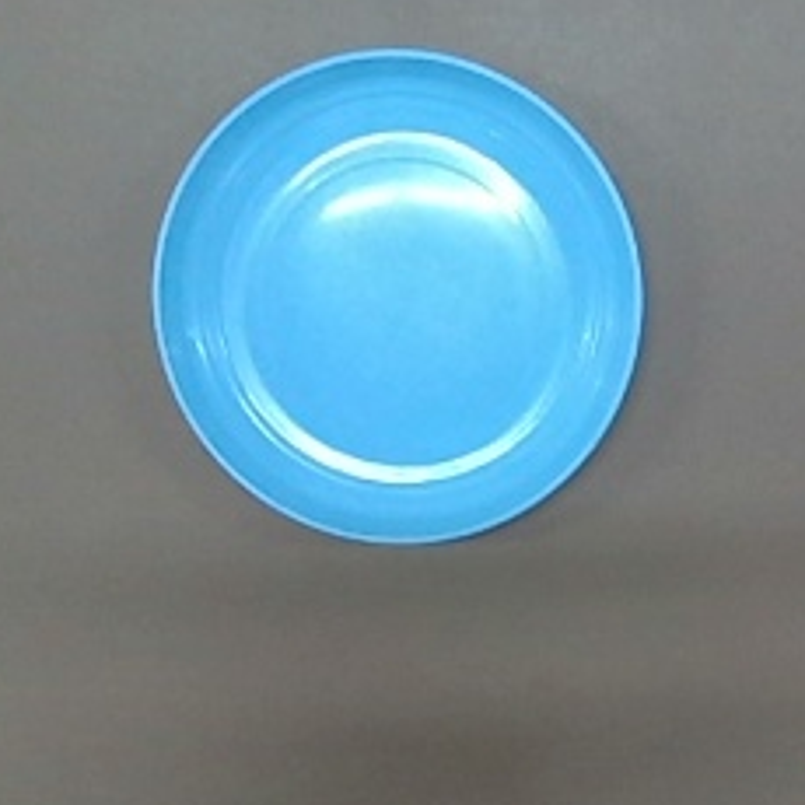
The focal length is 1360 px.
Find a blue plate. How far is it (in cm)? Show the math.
Position in the image: (397, 274)
Endpoints: (399, 50), (399, 540)
Size in pixels = 540 - 50 = 490 px
Real size: about 19.7 cm
Depth = focal length * real size / size in pixels = 1360 * 19.7 / 490 = 54.7 cm
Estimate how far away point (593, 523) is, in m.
0.59
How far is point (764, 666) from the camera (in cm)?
59.9
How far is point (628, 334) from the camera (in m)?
0.55
